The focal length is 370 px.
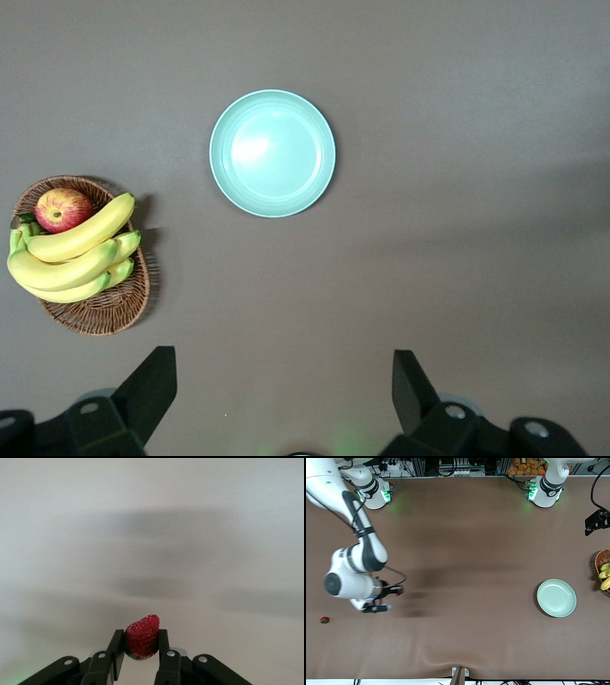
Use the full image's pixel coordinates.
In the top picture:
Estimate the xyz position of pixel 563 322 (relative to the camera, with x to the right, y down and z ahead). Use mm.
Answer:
(455, 160, 651)

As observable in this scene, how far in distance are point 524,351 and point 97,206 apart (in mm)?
784

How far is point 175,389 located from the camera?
0.152m

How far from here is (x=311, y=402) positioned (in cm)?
69.1

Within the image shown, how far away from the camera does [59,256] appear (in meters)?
0.550

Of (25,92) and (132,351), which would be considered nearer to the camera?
(25,92)

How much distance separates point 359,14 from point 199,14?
24.4 centimetres

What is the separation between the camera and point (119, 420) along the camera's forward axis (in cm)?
9.9

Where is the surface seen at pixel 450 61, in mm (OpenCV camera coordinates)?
(224, -266, 572)

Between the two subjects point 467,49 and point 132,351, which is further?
point 132,351

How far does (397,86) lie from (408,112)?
4.3 centimetres

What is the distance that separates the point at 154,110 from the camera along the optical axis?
1.943ft

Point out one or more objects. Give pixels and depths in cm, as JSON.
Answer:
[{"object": "plate", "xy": [273, 153], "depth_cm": 59.7}]

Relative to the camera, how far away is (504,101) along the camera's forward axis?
1.910 ft

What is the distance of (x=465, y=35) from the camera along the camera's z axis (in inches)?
22.23

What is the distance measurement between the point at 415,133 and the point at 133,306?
1.828 feet

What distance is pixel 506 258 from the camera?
2.071 ft
